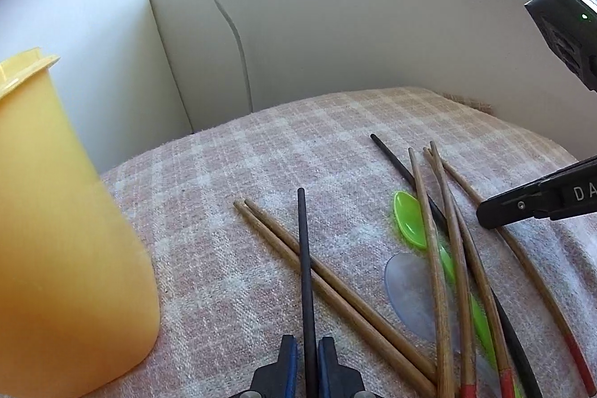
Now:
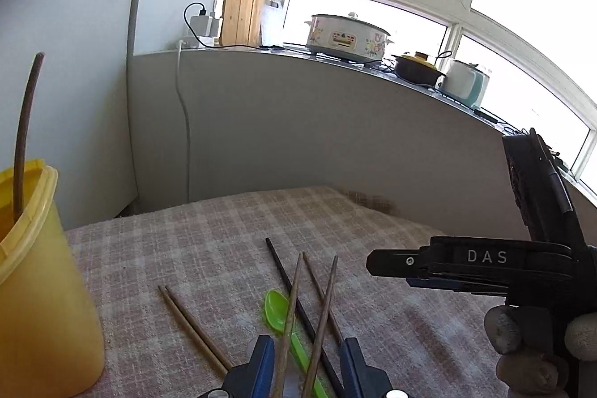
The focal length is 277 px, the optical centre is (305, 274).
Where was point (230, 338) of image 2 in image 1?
[353, 261]
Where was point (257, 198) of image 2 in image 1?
[344, 97]
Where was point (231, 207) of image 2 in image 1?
[315, 108]
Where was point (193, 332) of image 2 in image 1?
[295, 258]
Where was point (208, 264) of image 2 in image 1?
[302, 168]
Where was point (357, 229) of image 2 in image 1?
[472, 128]
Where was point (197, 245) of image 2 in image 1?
[281, 149]
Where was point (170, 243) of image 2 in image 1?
[243, 152]
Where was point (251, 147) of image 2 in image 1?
[321, 52]
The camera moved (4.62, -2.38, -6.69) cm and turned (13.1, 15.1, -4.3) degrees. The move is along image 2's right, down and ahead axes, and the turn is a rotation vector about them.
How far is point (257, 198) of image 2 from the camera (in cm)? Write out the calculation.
In image 1: (344, 97)
Lens distortion: too large to triangulate
Depth ≈ 35.5 cm
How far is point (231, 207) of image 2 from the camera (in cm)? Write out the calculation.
In image 1: (315, 108)
Lens distortion: too large to triangulate
Depth ≈ 33.0 cm
